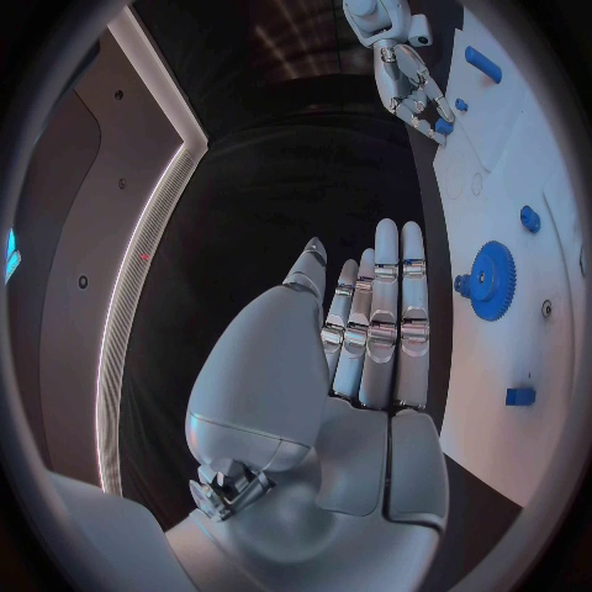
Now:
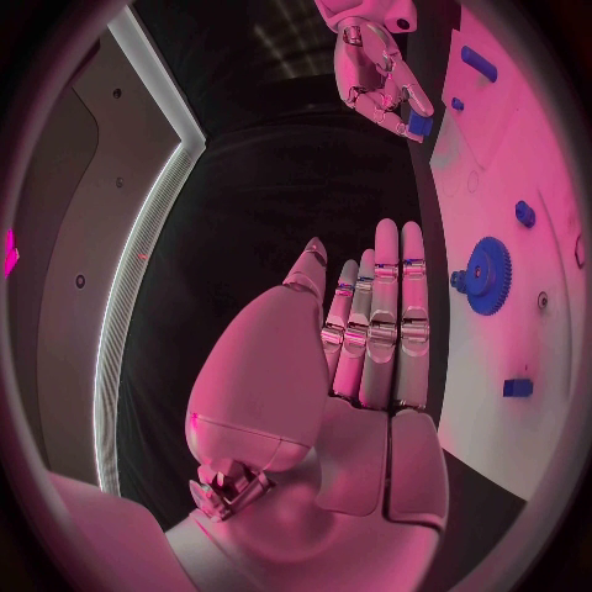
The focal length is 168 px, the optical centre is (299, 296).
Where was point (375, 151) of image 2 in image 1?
[378, 151]
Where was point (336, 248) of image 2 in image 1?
[335, 248]
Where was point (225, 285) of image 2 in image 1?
[227, 286]
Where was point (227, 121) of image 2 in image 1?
[229, 122]
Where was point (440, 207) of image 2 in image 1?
[444, 209]
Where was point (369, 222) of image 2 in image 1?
[369, 222]
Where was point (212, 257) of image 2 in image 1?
[215, 258]
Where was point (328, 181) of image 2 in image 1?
[331, 182]
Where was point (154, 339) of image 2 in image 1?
[157, 340]
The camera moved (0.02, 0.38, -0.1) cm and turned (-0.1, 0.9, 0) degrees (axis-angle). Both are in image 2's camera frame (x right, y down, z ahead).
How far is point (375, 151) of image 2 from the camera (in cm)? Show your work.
Match in image 1: (378, 151)
Lens distortion: too large to triangulate
Estimated depth: about 67.7 cm
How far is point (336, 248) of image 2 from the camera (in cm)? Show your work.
Match in image 1: (335, 248)
Lens distortion: too large to triangulate
Estimated depth: about 59.9 cm
